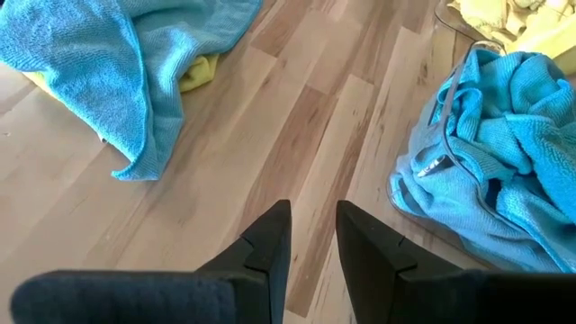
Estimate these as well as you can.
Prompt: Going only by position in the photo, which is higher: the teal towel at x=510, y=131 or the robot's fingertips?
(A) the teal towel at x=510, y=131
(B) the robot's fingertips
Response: (A) the teal towel at x=510, y=131

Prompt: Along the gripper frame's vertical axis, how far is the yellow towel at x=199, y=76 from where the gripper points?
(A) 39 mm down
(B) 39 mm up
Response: (B) 39 mm up

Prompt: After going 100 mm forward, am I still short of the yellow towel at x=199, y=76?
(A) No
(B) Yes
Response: (B) Yes

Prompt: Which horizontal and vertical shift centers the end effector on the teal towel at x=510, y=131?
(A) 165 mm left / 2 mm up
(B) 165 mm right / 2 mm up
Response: (B) 165 mm right / 2 mm up

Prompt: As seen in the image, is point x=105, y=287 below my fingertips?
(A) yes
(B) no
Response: (A) yes

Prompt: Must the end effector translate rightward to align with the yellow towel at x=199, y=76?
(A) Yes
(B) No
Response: (B) No

